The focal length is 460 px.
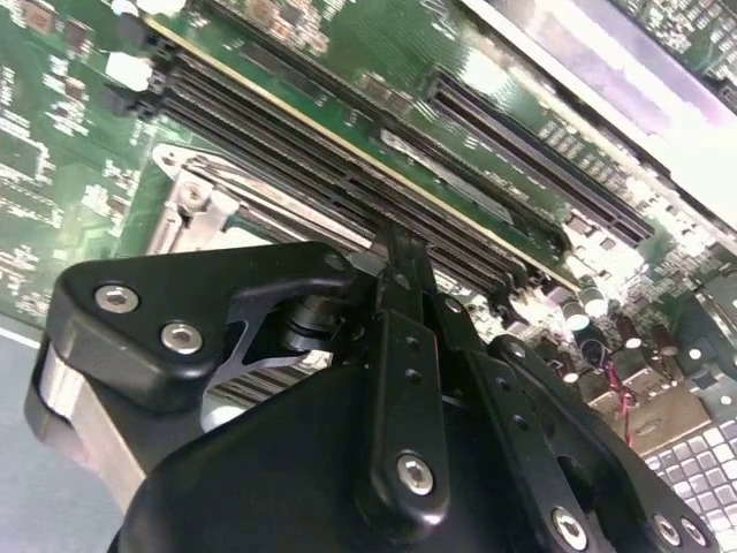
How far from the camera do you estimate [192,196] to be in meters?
0.158

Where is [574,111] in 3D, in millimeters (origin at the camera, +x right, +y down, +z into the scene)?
(32, -25, 69)

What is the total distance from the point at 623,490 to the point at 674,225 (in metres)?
0.115

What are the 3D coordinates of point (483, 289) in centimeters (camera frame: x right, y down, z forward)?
(4.5, 0.6, 17.7)

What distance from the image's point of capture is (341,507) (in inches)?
2.41

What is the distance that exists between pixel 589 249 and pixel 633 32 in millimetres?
118

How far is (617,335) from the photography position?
190 millimetres

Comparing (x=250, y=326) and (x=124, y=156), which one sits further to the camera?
(x=124, y=156)

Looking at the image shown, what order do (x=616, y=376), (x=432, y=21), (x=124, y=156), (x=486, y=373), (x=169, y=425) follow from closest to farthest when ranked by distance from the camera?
1. (x=169, y=425)
2. (x=486, y=373)
3. (x=432, y=21)
4. (x=124, y=156)
5. (x=616, y=376)

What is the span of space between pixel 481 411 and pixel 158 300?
2.40 inches

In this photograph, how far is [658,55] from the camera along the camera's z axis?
0.209ft

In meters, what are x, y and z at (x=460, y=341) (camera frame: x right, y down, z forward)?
(0.022, 0.016, 0.109)

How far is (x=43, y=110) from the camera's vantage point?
0.147 metres

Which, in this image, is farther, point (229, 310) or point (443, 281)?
point (443, 281)

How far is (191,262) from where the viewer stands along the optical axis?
0.287 ft

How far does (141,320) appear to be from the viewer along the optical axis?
0.070 meters

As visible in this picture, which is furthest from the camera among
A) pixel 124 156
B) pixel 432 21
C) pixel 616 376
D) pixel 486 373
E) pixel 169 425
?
pixel 616 376

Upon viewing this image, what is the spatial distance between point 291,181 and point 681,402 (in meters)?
0.174

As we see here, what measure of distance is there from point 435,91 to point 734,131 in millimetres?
75

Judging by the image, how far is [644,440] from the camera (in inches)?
7.31

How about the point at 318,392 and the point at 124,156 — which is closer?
the point at 318,392

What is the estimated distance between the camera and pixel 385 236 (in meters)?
0.153

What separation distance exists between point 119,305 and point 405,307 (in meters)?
0.063
